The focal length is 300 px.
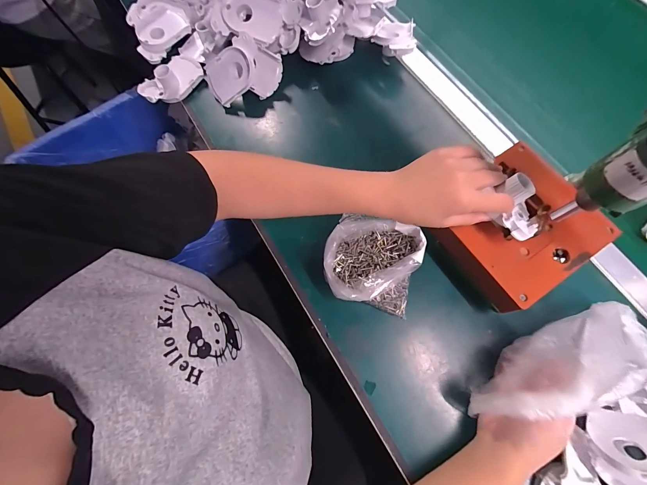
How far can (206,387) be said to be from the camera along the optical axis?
0.801 feet

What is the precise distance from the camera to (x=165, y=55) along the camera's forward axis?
1.632ft

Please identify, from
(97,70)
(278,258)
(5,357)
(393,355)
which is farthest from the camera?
(97,70)

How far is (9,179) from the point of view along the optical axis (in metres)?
0.197

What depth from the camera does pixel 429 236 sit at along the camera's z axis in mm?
403

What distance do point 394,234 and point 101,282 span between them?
11.72 inches

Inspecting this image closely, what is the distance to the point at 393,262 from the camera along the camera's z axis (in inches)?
14.31

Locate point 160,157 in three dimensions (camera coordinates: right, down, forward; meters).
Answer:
(-0.157, -0.082, 0.291)

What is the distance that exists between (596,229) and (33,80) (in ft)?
5.071

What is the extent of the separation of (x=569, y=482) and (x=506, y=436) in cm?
8.1

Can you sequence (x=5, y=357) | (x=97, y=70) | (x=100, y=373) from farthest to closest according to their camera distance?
(x=97, y=70) > (x=100, y=373) > (x=5, y=357)

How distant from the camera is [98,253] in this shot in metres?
0.218

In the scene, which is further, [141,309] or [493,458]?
[493,458]

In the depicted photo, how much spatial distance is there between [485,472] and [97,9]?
1338mm

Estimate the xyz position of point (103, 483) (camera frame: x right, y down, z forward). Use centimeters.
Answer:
(-12.9, 14.1, 17.7)

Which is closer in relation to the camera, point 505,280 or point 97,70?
point 505,280

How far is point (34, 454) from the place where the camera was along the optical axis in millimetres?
165

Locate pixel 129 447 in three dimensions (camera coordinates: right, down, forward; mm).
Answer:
(-123, 130, 193)

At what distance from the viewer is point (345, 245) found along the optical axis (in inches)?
14.74

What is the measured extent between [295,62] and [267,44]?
5.2cm

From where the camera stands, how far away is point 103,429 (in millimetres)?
191
